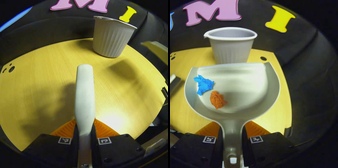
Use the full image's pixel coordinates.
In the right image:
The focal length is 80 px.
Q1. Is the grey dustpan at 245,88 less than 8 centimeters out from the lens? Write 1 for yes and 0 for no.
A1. 0

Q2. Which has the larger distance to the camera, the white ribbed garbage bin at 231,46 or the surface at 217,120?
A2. the white ribbed garbage bin at 231,46

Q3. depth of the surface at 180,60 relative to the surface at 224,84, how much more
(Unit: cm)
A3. 16.6 centimeters

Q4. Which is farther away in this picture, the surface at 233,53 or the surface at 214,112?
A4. the surface at 233,53

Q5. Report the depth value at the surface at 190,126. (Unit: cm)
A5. 18.2 centimeters

